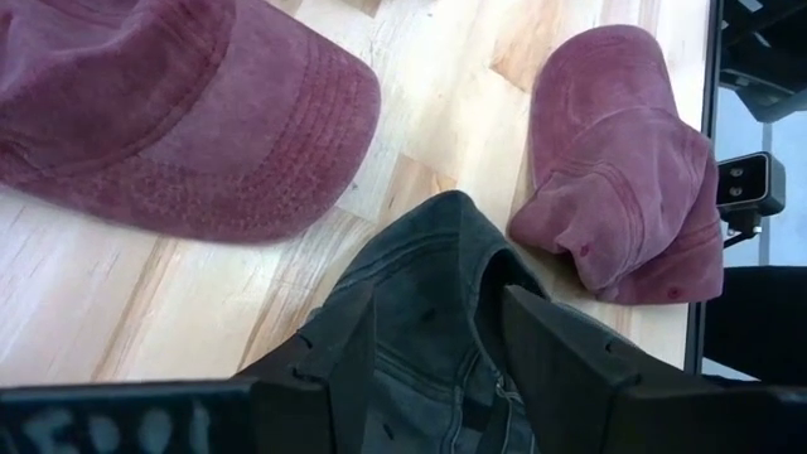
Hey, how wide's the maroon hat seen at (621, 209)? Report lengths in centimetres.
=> Best guess: 12.1 cm.
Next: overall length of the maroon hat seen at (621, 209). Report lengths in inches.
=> That's around 8.3 in.
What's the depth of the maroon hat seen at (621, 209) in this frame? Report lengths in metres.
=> I'd estimate 0.226 m.
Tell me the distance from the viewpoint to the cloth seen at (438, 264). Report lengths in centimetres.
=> The camera is 22.1 cm from the cloth seen at (438, 264).
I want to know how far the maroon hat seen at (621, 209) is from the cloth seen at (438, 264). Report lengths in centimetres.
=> Looks like 10.7 cm.
